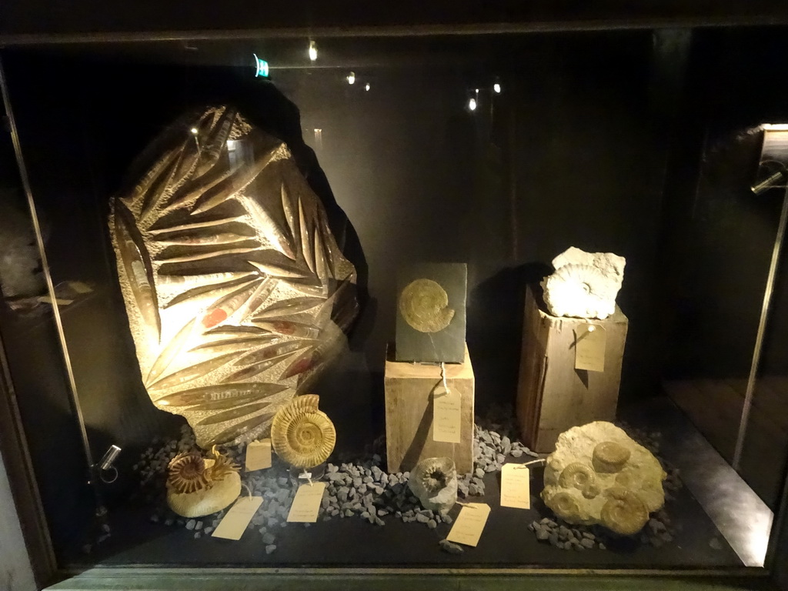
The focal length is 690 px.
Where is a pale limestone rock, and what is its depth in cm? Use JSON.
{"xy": [602, 479], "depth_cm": 98.8}
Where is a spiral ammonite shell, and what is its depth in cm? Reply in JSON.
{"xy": [302, 433], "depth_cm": 104.6}
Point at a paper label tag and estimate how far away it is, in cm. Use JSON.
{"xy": [446, 415], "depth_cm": 103.6}
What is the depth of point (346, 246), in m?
1.15
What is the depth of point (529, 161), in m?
1.12
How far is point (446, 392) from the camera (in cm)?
102.9
